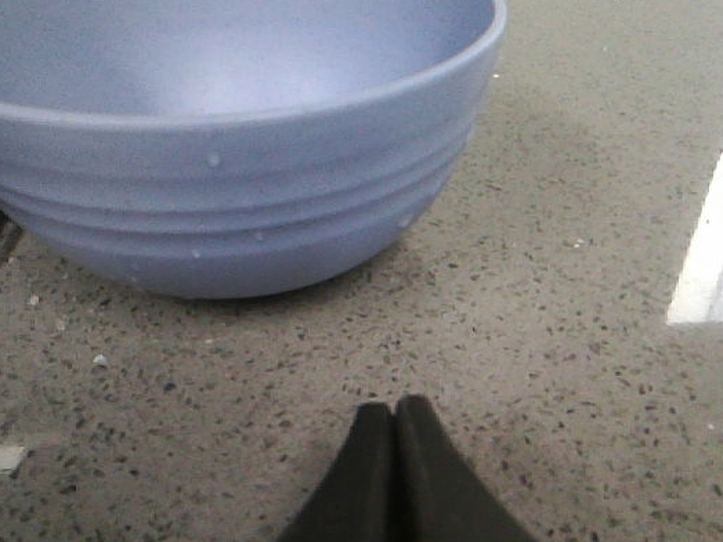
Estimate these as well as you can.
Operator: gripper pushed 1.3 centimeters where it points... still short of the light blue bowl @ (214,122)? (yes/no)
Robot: Yes
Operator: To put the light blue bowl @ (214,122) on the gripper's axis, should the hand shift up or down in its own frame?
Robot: Up
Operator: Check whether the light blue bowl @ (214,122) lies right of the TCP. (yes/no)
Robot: No
